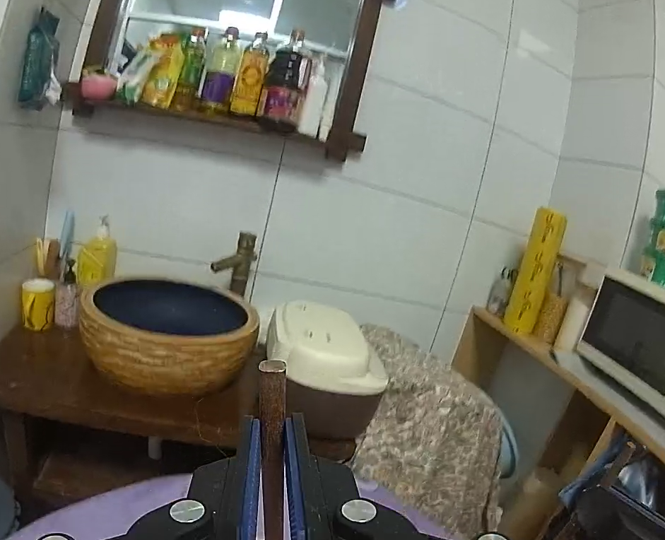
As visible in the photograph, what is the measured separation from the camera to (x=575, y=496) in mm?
740

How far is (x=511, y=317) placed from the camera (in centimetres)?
118.5

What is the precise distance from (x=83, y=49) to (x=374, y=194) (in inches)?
34.50

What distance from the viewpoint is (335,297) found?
1.233m

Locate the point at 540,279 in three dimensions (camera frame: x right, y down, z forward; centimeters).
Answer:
(59.1, 1.4, 113.4)

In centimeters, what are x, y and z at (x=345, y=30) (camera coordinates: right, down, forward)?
(5.4, -65.6, 106.0)

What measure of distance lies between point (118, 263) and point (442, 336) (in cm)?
99.6

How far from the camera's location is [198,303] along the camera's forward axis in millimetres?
999

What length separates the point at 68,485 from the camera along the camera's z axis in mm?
732

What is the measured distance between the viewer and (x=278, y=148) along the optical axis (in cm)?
109.0

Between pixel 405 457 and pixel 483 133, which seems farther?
pixel 483 133

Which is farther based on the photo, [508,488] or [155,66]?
[508,488]

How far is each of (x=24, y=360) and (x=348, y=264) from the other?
2.827 feet

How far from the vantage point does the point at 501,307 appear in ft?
4.232

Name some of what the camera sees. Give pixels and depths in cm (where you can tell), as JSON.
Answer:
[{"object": "woven washbasin", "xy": [169, 338], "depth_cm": 70.4}, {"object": "microwave", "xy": [654, 338]}, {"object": "dark wooden chopstick", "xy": [271, 394]}]

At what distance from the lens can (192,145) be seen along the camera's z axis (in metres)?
1.030

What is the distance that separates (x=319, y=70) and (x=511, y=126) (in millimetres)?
641

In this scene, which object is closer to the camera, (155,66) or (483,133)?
(155,66)
